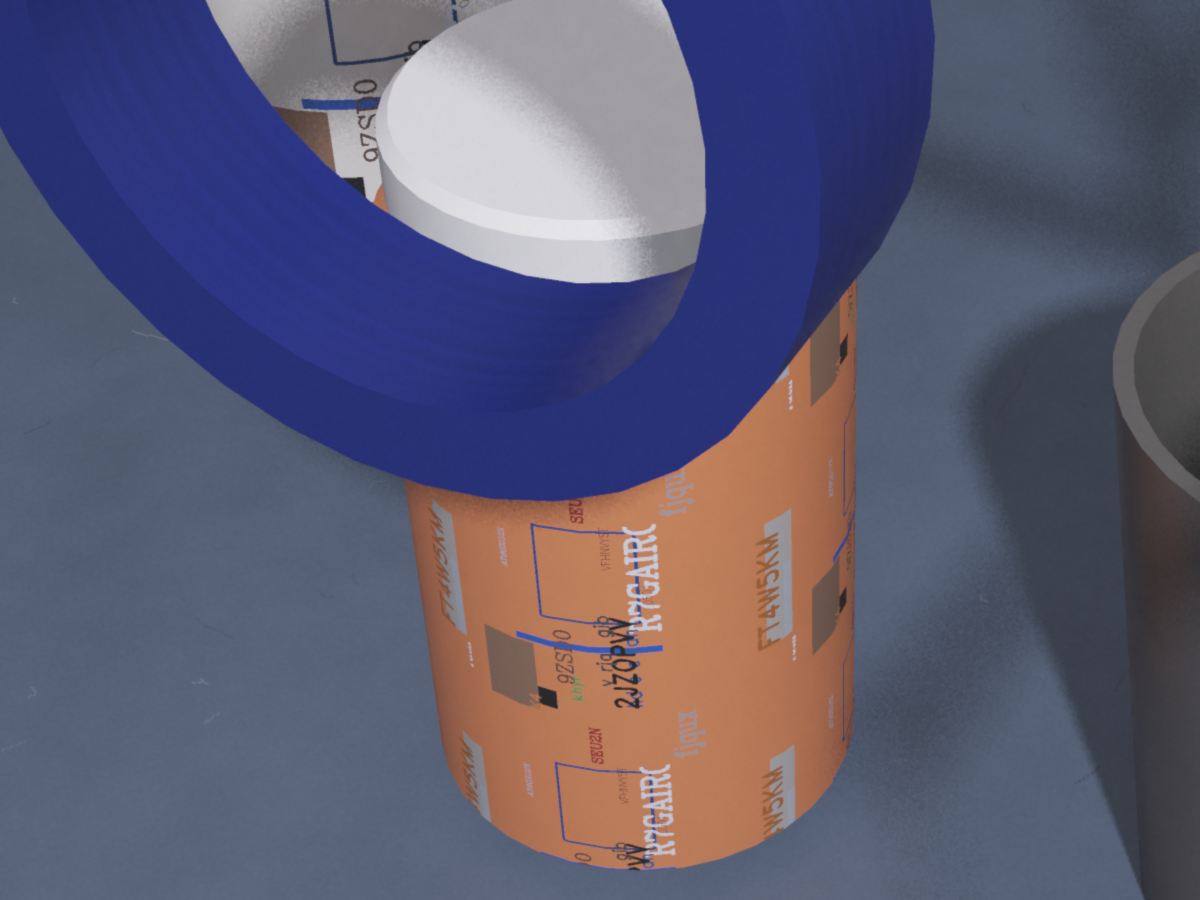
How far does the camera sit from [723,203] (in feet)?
0.727

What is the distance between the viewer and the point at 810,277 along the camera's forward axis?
22.2 cm

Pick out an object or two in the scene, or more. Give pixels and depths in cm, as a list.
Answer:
- jar (668, 592): 39.3 cm

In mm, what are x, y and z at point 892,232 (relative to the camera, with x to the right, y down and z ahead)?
(67, -50, 584)

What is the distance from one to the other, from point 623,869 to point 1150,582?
113 mm

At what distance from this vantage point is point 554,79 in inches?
15.08

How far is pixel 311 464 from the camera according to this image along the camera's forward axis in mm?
533

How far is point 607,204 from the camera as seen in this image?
14.05 inches

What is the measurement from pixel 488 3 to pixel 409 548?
113 millimetres

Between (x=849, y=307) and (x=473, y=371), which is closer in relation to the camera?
(x=473, y=371)

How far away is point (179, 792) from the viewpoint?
46.3 centimetres

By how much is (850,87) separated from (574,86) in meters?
0.169

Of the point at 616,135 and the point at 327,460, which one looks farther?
the point at 327,460

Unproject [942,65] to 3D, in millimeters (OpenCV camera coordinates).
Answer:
(86, -97, 638)

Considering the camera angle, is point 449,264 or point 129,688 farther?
point 129,688

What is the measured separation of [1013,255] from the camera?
1.885 ft

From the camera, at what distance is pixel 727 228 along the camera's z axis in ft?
0.732
